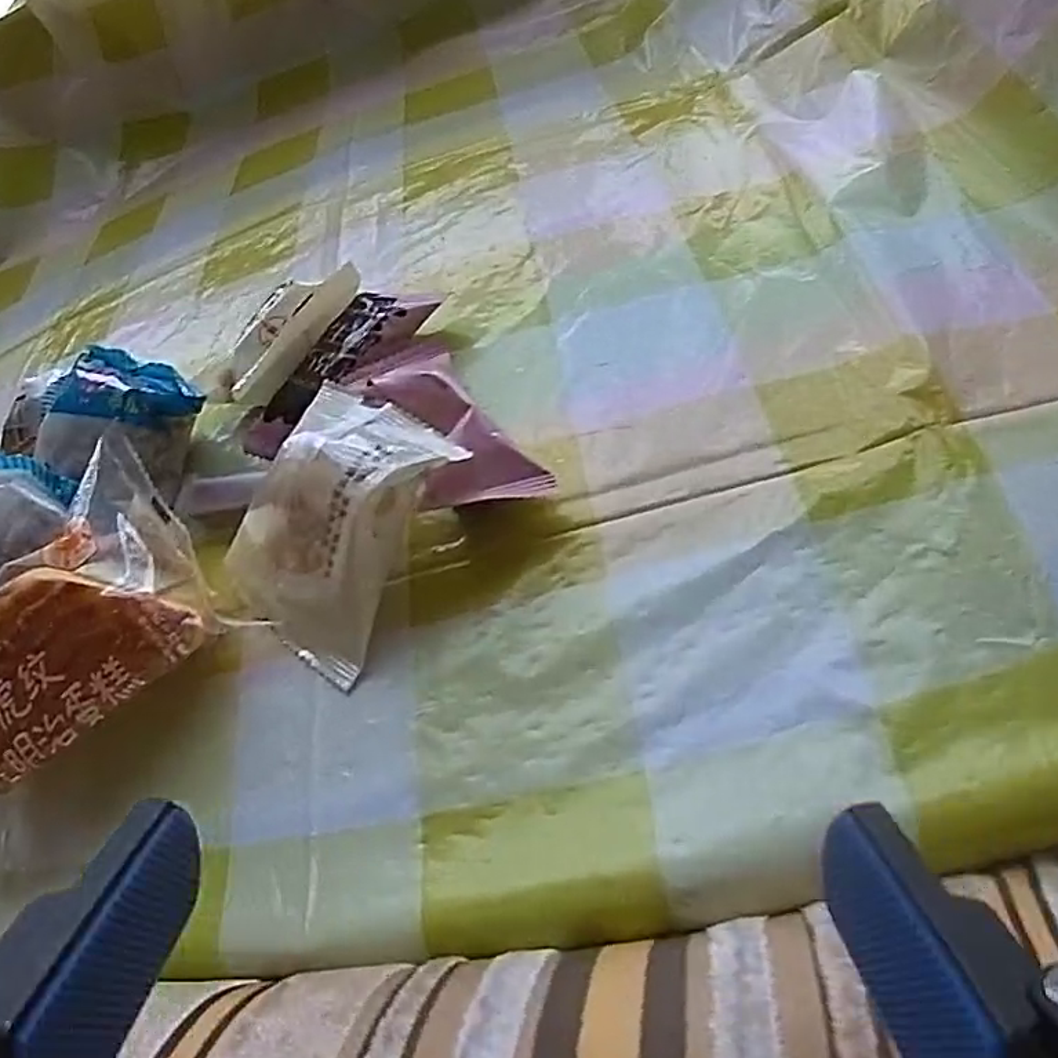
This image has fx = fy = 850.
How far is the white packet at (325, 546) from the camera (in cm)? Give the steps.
True size ~ 7.6 cm
Endpoints: (280, 638), (395, 408)
Size in the image = sqrt((395 - 280)**2 + (638 - 408)**2) = 257 px
Distance from the camera = focal length * true size / size in the image = 850 * 7.6 / 257 = 25.1 cm
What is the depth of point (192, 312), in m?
0.379
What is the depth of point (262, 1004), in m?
0.162
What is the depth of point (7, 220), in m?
0.516
